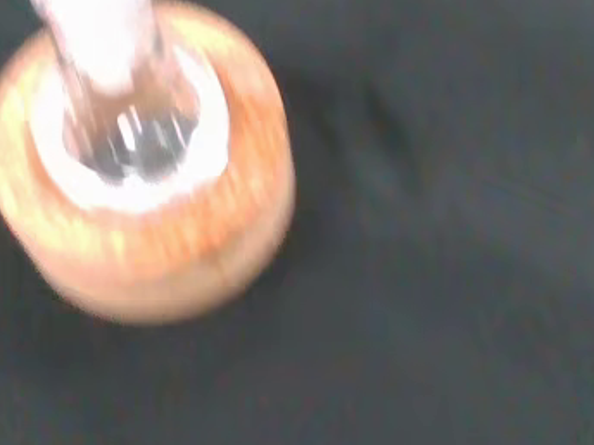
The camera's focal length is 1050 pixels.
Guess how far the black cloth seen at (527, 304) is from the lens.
29.0 cm

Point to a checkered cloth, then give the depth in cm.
Not in frame

